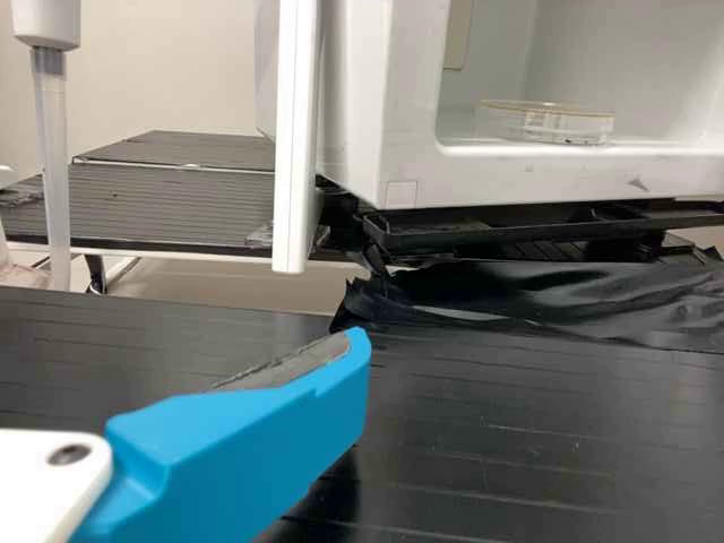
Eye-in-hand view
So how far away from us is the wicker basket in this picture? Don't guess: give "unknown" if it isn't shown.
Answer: unknown
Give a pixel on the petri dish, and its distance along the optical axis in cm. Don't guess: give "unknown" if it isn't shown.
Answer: <545, 122>, 34.0 cm
